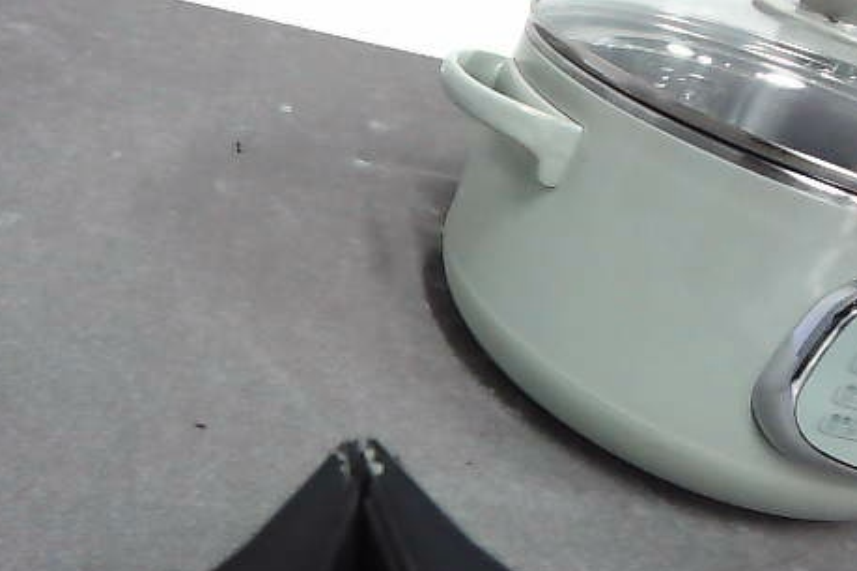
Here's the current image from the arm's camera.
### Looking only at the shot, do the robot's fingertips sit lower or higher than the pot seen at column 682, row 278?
lower

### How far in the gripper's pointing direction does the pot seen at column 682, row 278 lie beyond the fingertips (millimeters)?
156

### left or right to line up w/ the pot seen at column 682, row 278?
right

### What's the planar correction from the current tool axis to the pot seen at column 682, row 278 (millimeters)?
109 to the right / 23 down

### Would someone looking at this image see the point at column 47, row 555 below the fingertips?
yes

